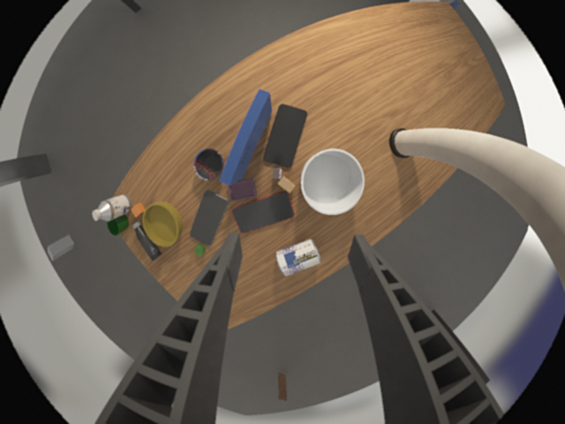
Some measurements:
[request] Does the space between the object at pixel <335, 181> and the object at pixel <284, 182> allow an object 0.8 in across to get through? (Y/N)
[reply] N
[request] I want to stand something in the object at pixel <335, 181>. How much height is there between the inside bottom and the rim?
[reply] 2.7 in
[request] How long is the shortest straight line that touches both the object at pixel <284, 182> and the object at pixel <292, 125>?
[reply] 0.9 in
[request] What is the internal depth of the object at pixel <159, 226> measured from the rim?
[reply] 1.2 in
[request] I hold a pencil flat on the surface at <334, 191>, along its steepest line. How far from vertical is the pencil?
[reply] 90°
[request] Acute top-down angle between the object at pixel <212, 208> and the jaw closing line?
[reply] 64°
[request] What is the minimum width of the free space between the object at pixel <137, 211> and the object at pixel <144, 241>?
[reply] 0.6 in
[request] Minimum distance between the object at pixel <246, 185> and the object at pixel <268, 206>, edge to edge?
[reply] 0.3 in
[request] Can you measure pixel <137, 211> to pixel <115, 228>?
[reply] 6.1 in
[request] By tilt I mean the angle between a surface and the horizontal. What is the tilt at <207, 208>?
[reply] 0°
